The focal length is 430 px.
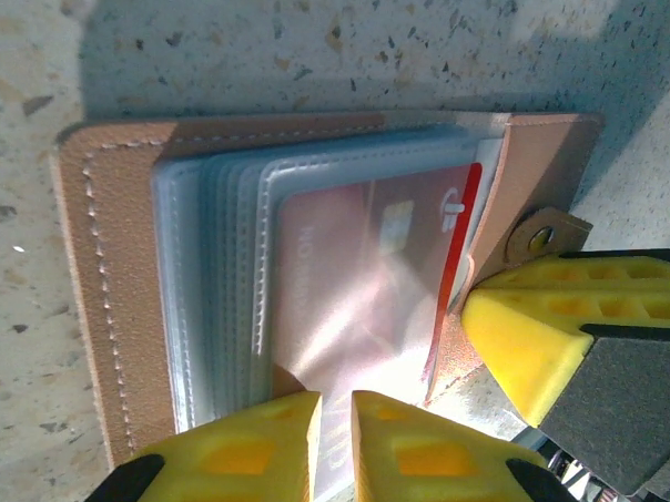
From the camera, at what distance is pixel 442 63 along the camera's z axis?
3.80 inches

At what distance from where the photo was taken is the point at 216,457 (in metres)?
0.07

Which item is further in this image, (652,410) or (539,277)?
(539,277)

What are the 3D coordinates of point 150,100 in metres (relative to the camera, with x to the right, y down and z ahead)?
(-0.027, -0.022, 0.061)

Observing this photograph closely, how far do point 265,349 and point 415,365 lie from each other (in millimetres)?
53

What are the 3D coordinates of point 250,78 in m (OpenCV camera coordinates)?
(-0.014, -0.028, 0.070)

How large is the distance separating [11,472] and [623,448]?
145mm

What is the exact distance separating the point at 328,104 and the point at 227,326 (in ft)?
0.15

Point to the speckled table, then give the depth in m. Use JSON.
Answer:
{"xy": [306, 45], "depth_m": 0.074}

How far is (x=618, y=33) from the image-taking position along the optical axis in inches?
5.63

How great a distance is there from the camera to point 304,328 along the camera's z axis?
79 mm

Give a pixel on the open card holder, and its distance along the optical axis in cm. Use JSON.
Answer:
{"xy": [111, 267], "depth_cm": 6.4}

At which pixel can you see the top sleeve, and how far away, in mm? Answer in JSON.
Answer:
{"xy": [338, 181], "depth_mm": 70}

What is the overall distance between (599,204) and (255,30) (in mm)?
188

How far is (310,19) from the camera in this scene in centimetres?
7.2

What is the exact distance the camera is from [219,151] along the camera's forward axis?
0.221ft

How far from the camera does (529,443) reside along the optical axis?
1.011 feet

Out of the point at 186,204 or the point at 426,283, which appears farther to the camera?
the point at 426,283

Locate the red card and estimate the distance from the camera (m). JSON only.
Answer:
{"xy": [361, 277], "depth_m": 0.084}

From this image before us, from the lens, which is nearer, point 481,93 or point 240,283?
point 240,283

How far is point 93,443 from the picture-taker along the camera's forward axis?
0.257ft
